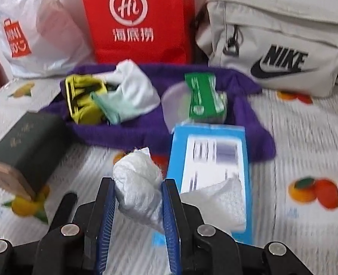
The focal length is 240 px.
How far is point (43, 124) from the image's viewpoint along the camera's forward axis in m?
0.30

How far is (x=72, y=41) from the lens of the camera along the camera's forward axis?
496mm

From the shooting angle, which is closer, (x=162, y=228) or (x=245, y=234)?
(x=162, y=228)

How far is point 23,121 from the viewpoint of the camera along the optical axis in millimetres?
308

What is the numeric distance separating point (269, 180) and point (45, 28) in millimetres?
519

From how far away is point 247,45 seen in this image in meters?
0.41

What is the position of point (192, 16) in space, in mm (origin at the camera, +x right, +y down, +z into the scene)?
(61, -269, 483)

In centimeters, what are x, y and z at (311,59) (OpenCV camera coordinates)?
(28.6, -14.6, 38.5)

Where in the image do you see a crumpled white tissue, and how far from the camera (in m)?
(137, 179), 0.114 m

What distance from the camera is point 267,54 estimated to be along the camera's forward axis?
0.41 m

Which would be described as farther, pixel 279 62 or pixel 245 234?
pixel 279 62

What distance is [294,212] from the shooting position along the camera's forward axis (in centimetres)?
25.6

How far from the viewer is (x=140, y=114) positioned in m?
0.40

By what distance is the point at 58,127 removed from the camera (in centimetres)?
31.3

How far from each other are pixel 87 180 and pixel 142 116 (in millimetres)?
146

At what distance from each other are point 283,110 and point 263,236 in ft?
0.84

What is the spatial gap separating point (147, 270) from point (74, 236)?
184 millimetres
